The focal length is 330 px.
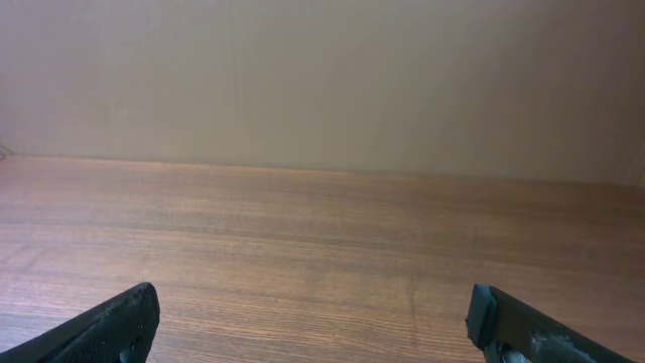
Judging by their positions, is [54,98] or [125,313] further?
[54,98]

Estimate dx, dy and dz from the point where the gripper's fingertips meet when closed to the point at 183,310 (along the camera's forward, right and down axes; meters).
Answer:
(0.227, -0.134, 0.093)

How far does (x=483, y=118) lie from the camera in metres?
0.561

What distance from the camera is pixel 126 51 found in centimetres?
57.7

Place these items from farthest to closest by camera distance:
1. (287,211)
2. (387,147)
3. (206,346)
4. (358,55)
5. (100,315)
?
1. (387,147)
2. (358,55)
3. (287,211)
4. (206,346)
5. (100,315)

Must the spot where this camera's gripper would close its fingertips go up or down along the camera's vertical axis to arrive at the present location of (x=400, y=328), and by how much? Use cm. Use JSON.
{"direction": "down", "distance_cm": 10.3}

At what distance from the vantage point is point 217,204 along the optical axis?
511 mm

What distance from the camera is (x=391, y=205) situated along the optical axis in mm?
514

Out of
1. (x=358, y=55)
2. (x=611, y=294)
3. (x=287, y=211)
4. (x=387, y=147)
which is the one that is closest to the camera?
(x=611, y=294)

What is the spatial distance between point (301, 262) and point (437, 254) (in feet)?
0.550

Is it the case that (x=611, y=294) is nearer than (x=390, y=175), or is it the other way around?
(x=611, y=294)

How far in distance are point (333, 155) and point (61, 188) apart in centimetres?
47.9

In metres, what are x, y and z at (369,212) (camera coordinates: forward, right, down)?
(0.494, 0.076, 0.047)

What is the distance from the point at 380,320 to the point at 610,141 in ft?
1.769

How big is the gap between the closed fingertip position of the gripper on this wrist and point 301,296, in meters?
0.260

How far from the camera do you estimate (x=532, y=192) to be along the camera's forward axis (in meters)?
0.555

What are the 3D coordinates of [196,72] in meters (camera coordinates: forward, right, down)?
(0.580, -0.219, -0.194)

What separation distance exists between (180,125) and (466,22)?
0.528 meters

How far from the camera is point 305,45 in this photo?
54.0cm

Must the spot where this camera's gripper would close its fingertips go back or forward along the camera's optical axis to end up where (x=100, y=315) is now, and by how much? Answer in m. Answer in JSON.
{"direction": "back", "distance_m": 0.025}

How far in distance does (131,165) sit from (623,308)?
76.7cm

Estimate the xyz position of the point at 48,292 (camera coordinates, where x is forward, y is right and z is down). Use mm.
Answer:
(342, -286, 119)

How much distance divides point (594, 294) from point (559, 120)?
0.323 metres

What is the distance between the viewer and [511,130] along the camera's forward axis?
0.564 m

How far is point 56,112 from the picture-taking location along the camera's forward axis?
64.6cm

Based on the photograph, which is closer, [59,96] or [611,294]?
[611,294]

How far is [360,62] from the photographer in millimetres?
542
